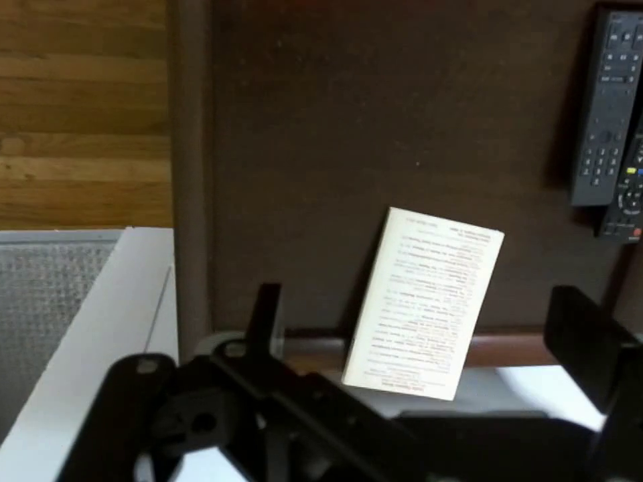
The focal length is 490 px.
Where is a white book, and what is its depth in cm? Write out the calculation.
Pixel: (437, 255)
Edge pixels: (398, 392), (447, 219)
Span in the image = √((447 - 398)² + (392 - 219)²) = 180 px
Physical span ≈ 18.6 cm
Depth = focal length × physical span / span in the image = 490 × 18.6 / 180 = 50.6 cm
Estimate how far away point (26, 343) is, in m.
1.206
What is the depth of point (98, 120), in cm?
103.8
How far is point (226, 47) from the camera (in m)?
0.398
